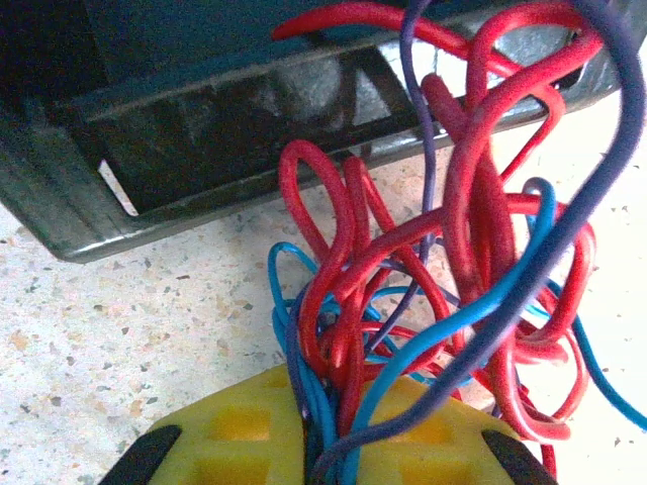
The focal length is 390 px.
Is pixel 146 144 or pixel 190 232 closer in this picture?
pixel 146 144

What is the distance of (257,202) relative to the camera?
3.11 inches

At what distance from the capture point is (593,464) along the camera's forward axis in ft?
0.354

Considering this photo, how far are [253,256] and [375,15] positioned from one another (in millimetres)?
62

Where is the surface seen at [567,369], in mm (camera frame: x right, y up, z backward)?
(69, -36, -110)

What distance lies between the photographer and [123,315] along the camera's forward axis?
0.096 m

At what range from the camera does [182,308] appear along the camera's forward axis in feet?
0.322

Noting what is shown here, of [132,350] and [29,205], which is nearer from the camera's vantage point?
[29,205]

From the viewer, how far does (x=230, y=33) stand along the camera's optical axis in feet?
0.346

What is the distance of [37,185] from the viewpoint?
0.059m

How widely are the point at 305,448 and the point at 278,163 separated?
50 mm

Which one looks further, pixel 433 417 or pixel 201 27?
pixel 201 27

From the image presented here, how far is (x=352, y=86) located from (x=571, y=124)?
86 millimetres

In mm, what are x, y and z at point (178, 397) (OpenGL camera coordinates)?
(-36, -38, -96)

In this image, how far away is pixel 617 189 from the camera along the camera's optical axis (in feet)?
0.386

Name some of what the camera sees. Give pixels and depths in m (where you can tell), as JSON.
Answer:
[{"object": "black bin", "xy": [203, 152], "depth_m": 0.068}, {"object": "cables", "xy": [435, 284]}]

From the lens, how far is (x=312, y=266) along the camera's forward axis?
10.1 centimetres
